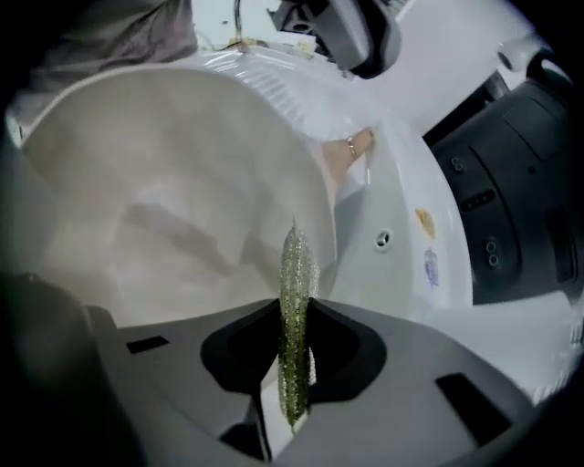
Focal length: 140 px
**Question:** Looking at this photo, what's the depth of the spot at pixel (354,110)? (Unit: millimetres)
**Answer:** 231 mm

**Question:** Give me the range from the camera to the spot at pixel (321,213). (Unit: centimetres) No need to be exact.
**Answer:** 17 cm

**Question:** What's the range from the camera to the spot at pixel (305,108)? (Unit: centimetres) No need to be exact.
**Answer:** 20 cm

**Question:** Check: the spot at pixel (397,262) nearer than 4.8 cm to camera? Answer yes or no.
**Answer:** no

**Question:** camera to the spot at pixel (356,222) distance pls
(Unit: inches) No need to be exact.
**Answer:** 7 in

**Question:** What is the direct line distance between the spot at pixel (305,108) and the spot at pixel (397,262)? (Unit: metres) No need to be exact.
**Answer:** 0.27 m

